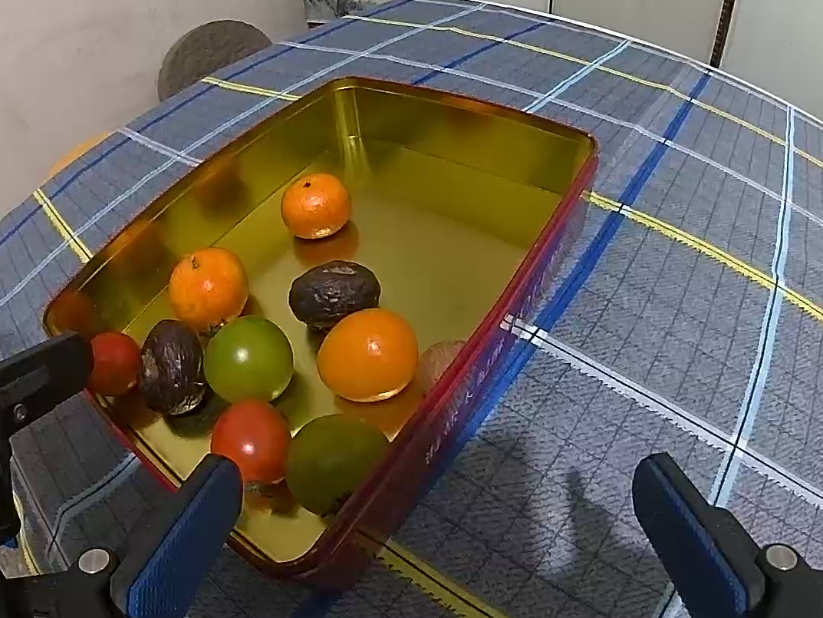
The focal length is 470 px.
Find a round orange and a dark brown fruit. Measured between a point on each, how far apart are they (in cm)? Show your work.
Round orange: at (366, 355), depth ≈ 16.7 cm
Dark brown fruit: at (332, 289), depth ≈ 18.9 cm
Gap in the image plane ≈ 3.1 cm
Depth gap = 18.9 − 16.7 = 2.2 cm
Distance = √(gap in the image plane² + depth gap²) = √(3.1² + 2.2²) = 3.8 cm
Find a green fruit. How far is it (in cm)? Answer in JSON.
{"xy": [332, 456], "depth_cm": 14.1}
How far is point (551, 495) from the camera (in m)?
0.16
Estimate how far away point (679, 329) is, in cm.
20.4
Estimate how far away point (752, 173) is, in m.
0.29
